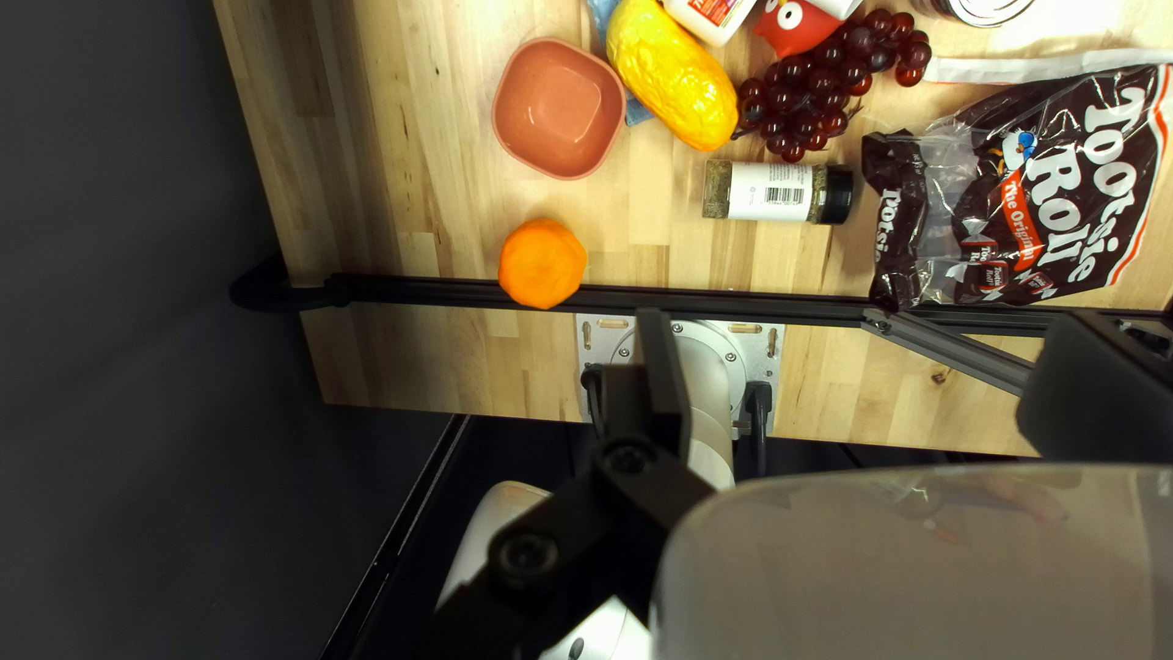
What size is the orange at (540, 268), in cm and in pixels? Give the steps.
Physical size ~ 7.2 cm
Edge pixels: (531, 306), (553, 220)
Apparent size = sqrt((553 - 531)**2 + (306 - 220)**2) = 89 px
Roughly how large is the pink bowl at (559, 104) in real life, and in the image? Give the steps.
Physical size ~ 9.4 cm
Edge pixels: (528, 165), (586, 52)
Apparent size = sqrt((586 - 528)**2 + (165 - 52)**2) = 127 px
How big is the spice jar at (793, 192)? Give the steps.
Physical size ~ 10.6 cm
Edge pixels: (704, 188), (852, 196)
Apparent size = sqrt((852 - 704)**2 + (196 - 188)**2) = 148 px
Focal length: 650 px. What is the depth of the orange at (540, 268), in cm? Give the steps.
Depth = focal length * physical size / apparent size = 650 * 7.2 / 89 = 52.6 cm
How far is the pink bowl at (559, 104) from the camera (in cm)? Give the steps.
Depth = focal length * physical size / apparent size = 650 * 9.4 / 127 = 48.1 cm
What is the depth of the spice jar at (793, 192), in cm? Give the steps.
Depth = focal length * physical size / apparent size = 650 * 10.6 / 148 = 46.6 cm
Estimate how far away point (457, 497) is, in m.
0.985
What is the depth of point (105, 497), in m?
0.482
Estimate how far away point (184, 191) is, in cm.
54.1
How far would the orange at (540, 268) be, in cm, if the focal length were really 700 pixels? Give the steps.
Depth = focal length * physical size / apparent size = 700 * 7.2 / 89 = 56.6 cm
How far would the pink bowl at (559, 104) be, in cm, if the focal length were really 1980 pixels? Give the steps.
Depth = focal length * physical size / apparent size = 1980 * 9.4 / 127 = 146.6 cm
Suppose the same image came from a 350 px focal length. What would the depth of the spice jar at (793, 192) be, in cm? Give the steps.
Depth = focal length * physical size / apparent size = 350 * 10.6 / 148 = 25.1 cm
